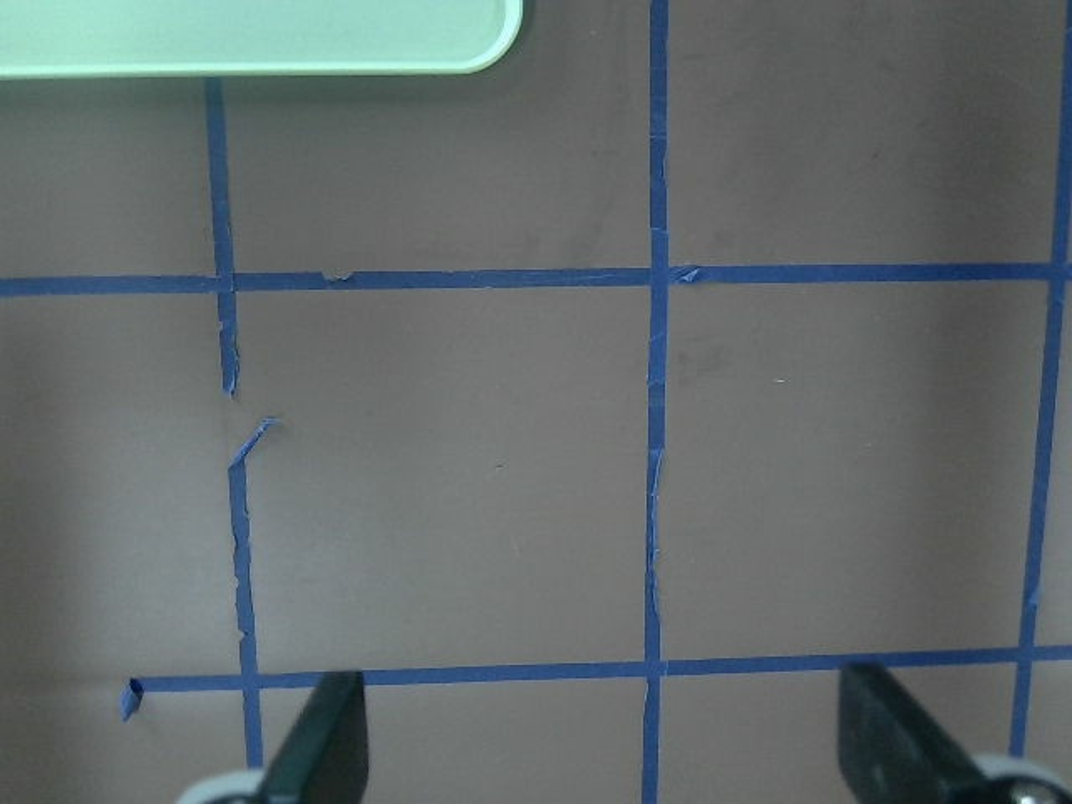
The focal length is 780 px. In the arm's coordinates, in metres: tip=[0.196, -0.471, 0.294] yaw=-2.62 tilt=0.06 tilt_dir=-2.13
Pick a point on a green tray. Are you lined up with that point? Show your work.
Green tray: at (51, 37)
Going straight down, the gripper lands at: (538, 463)
Error right in the picture ≈ -0.254 m
Error up in the picture ≈ 0.237 m
Picture right, in the arm's axes = (cos(yaw), sin(yaw)) = (cos(-2.62), sin(-2.62)) = (-0.867, -0.498)
Picture up, in the arm's axes = (-sin(yaw), cos(yaw)) = (0.498, -0.867)
Move = error right × picture right + error up × picture up = -0.254 × (-0.867, -0.498) + 0.237 × (0.498, -0.867) = (0.338, -0.079) m
New position = tip + move = (0.196, -0.471) + (0.338, -0.079) = (0.534, -0.550) m
Distance to move = √(0.338² + (-0.079)²) = 0.347 m
Lined up (within 0.02 m)? 0.347 ≥ 0.02, so no
